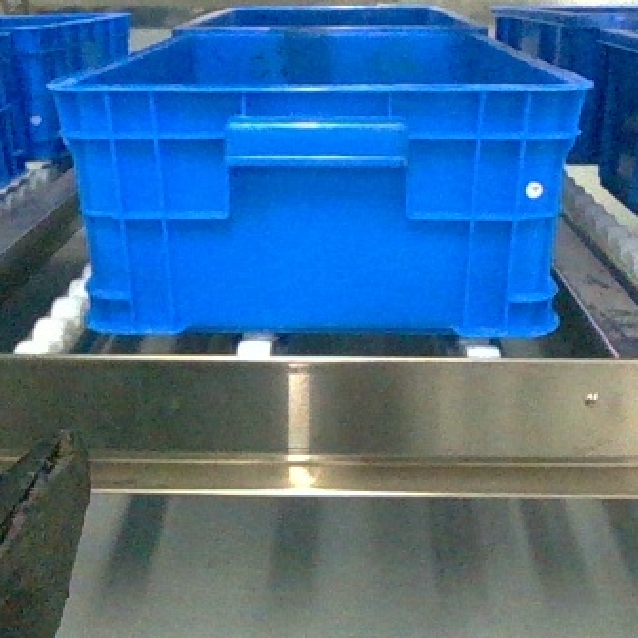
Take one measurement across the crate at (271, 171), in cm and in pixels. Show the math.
True size ≈ 29.4 cm
Endpoints: (78, 169), (561, 174)
Apparent size = √((561 - 78)² + (174 - 169)²) = 483 px
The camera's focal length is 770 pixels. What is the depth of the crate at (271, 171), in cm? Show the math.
Distance = focal length · true size / apparent size = 770 · 29.4 / 483 = 46.9 cm
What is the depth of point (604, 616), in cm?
73.2
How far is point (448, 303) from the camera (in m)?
0.501
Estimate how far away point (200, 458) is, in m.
0.434
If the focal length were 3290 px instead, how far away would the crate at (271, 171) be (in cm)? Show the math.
Distance = focal length · true size / apparent size = 3290 · 29.4 / 483 = 200.3 cm
